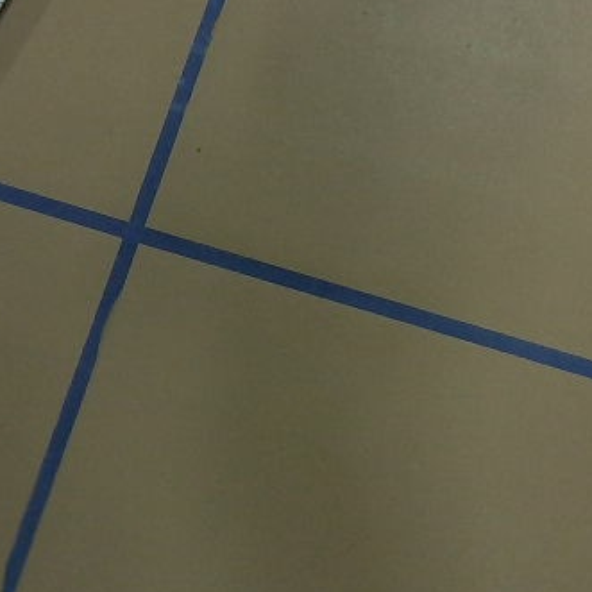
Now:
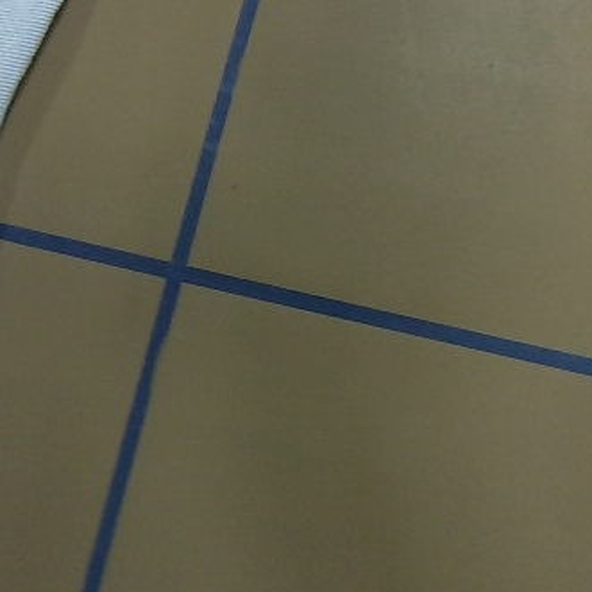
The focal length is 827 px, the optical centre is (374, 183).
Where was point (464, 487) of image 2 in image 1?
[410, 469]
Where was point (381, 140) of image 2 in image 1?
[353, 113]
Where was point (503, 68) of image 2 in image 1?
[482, 49]
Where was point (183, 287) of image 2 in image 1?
[139, 248]
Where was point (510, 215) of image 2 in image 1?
[478, 198]
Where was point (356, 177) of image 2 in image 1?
[324, 149]
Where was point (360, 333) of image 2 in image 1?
[317, 307]
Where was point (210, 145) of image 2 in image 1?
[177, 106]
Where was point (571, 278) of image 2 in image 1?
[534, 265]
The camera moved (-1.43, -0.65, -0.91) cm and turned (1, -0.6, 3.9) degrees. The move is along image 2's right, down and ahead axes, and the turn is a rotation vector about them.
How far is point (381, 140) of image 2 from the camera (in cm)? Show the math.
Same point in image 1: (353, 113)
Lens distortion: small
With the camera's turn undone = (353, 113) rotated by (-1, 0.6, -3.9) degrees = (357, 129)
Shift in x = 357 - 381 = -24 px
Pixels from centre = 357 - 374 = -17 px
Depth = (focal length * move right - pixels from centre * move ahead) / shift = (827 * (-1.43) - (-17) * (-0.91)) / (-24) = (-1182.61 - 15.47) / (-24) = -1198.08 / (-24) = 49.9 cm
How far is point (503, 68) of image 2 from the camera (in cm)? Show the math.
Same point in image 1: (482, 49)
Lens distortion: small
With the camera's turn undone = (482, 49) rotated by (-1, 0.6, -3.9) degrees = (482, 56)
Shift in x = 482 - 503 = -21 px
Pixels from centre = 482 - 374 = 108 px
Depth = (focal length * move right - pixels from centre * move ahead) / shift = (827 * (-1.43) - 108 * (-0.91)) / (-21) = (-1182.61 - (-98.28)) / (-21) = -1084.33 / (-21) = 51.6 cm
